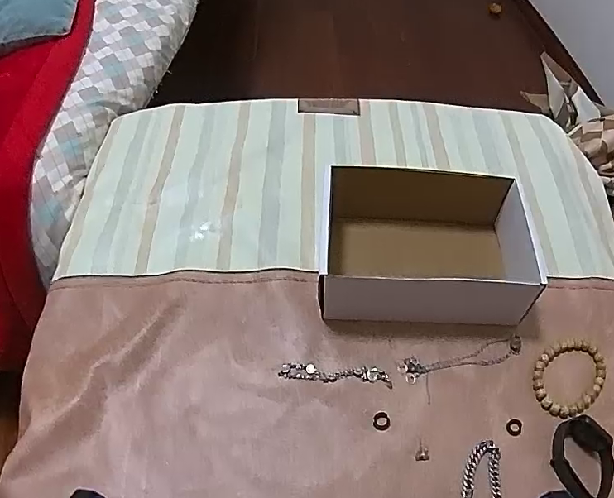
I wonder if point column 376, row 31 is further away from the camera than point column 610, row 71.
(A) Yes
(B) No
A
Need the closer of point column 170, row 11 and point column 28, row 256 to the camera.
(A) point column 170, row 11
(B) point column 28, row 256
B
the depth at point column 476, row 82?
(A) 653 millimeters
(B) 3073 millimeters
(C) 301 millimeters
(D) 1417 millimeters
D
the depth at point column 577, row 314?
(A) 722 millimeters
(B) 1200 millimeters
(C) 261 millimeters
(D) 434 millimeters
D
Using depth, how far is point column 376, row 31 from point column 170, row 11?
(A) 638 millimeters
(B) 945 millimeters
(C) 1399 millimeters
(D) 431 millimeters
B
